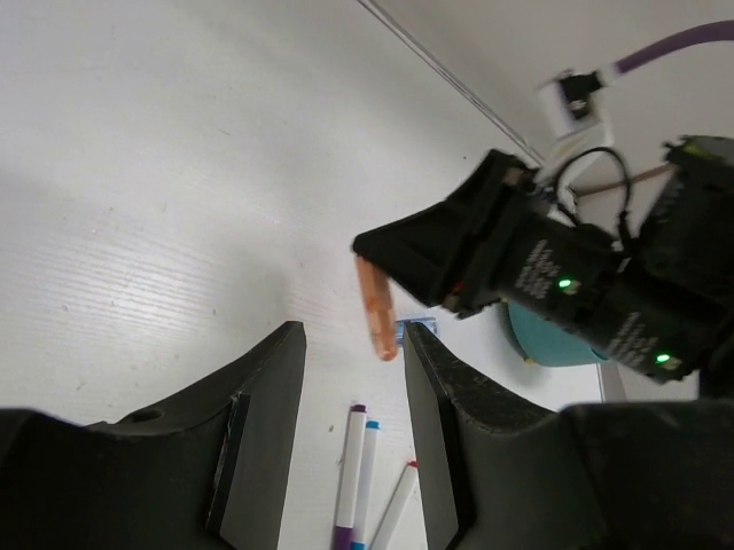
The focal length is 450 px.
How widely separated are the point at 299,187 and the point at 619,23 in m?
0.498

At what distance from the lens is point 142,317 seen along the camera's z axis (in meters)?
0.282

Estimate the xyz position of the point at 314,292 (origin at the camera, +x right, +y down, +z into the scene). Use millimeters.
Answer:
(-47, 10, 382)

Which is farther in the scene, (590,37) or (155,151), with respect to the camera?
(590,37)

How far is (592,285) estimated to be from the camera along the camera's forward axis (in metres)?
0.233

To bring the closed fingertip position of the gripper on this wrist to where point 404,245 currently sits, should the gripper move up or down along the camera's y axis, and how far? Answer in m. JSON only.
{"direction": "up", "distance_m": 0.039}

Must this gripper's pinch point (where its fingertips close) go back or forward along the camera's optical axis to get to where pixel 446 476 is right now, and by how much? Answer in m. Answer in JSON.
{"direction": "back", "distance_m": 0.080}

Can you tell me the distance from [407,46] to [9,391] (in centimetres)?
56.8

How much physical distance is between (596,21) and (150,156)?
22.90 inches

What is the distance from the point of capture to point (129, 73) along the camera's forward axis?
1.035 ft

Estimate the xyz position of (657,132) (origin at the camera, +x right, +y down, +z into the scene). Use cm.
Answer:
(49.3, -25.6, 76.1)

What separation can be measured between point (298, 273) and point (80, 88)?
196 mm

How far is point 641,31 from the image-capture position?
23.14 inches

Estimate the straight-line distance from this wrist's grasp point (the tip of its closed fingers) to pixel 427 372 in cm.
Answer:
5.6

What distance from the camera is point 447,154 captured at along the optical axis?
23.30 inches

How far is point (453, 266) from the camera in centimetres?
26.8

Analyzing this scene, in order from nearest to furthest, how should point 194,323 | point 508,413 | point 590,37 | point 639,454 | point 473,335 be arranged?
point 639,454, point 508,413, point 194,323, point 473,335, point 590,37

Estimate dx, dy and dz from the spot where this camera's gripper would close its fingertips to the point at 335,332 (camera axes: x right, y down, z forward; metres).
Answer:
(-0.024, 0.028, 0.237)

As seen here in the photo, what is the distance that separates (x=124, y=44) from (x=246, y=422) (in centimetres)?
34.4

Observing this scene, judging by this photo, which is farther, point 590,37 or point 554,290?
point 590,37

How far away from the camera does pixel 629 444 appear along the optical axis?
0.106 ft

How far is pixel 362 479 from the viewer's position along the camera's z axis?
1.196 ft

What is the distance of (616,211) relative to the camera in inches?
35.45

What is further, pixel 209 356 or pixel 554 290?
pixel 209 356

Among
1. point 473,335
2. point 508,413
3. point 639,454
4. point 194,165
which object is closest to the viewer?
point 639,454

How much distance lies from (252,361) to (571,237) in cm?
20.0

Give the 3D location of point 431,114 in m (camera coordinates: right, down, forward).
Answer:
(0.081, -0.221, 0.589)
